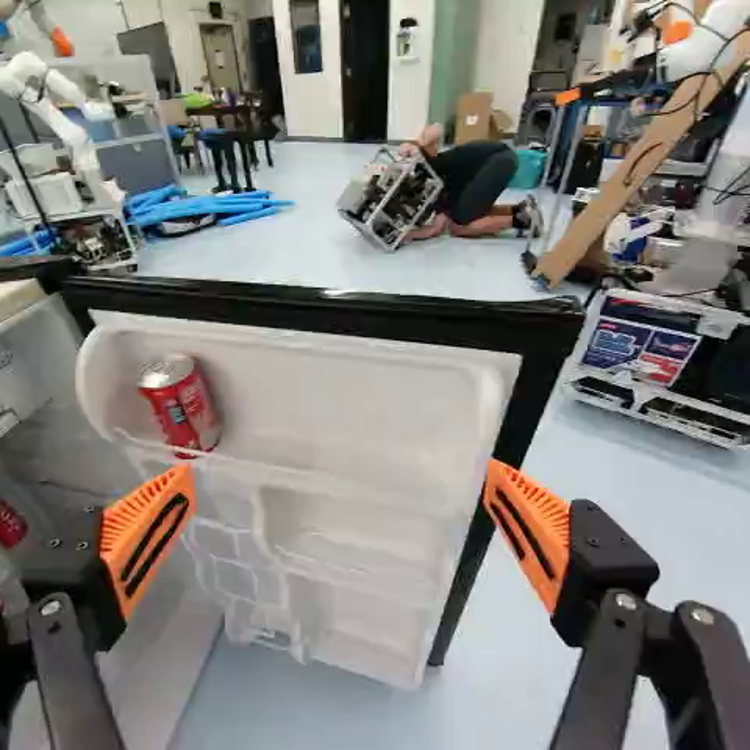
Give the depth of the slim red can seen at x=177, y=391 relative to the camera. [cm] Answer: 35.0 cm or so.
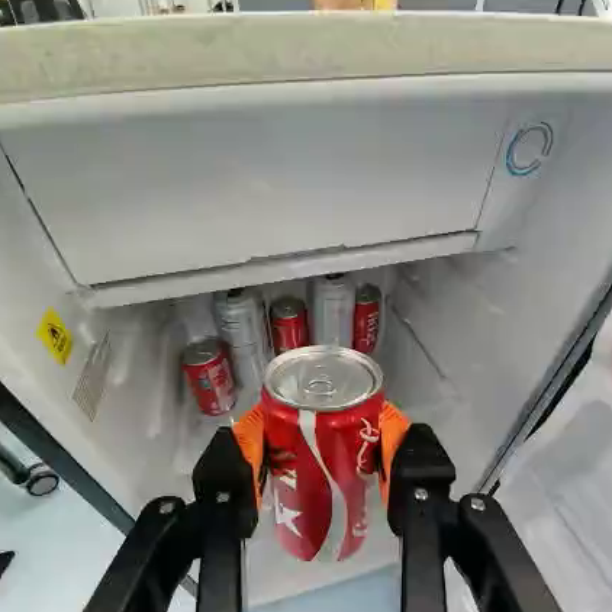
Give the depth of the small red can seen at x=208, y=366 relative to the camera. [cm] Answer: 42.2 cm or so.
